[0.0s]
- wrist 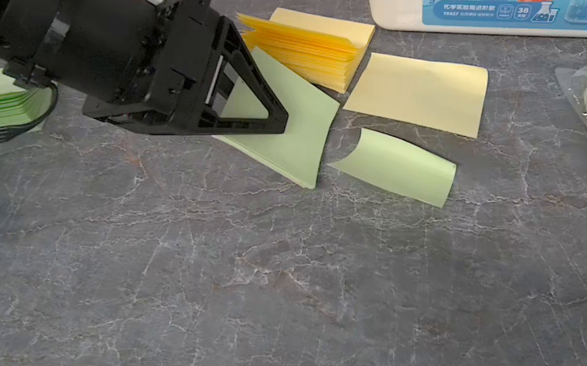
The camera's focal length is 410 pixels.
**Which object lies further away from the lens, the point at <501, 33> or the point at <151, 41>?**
The point at <501, 33>

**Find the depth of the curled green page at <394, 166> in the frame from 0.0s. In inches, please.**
11.6 in

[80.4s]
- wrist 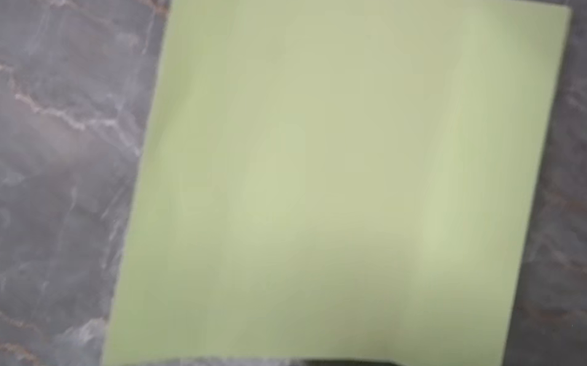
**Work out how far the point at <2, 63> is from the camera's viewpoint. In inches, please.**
4.9 in

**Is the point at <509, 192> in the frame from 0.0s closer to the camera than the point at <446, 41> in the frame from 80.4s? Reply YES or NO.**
NO

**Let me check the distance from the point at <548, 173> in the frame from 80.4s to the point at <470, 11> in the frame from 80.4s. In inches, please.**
1.6 in

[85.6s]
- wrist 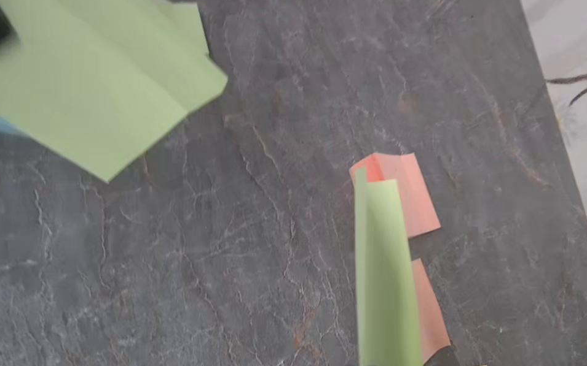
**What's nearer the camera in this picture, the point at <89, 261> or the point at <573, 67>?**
The point at <89, 261>

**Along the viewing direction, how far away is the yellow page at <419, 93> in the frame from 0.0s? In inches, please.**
12.7 in

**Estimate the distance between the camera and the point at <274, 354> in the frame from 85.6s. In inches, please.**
13.2 in

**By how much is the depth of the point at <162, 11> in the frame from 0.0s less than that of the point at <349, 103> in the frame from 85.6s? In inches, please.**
8.2 in

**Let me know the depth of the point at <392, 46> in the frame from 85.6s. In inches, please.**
19.2 in

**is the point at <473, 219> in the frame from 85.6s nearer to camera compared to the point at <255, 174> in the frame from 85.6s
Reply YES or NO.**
NO

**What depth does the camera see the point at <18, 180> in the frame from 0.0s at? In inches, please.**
15.1 in

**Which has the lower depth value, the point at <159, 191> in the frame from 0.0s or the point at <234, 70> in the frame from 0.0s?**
The point at <234, 70> in the frame from 0.0s

